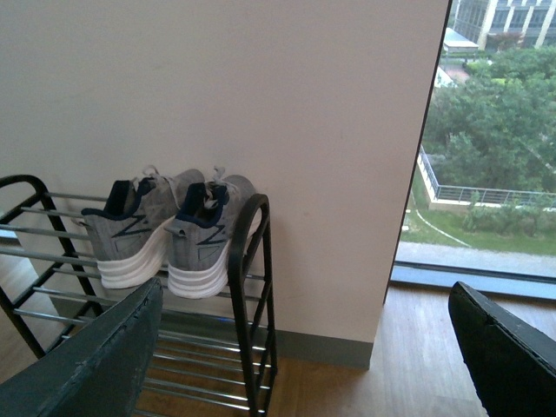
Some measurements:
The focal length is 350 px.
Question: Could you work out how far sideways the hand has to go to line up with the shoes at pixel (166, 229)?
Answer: Around 0.140 m to the left.

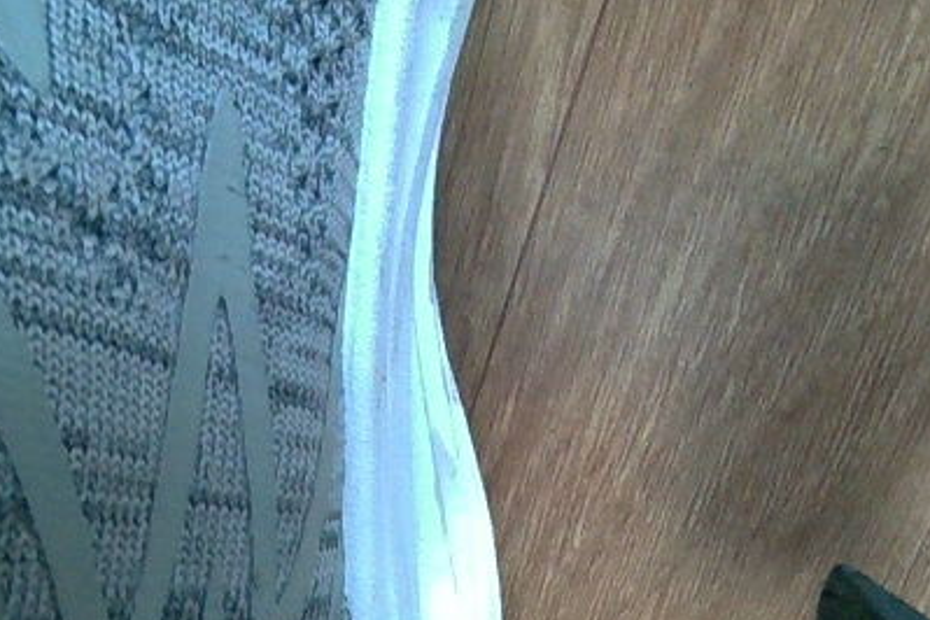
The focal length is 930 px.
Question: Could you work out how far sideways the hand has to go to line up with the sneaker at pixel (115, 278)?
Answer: Around 0.027 m to the left.

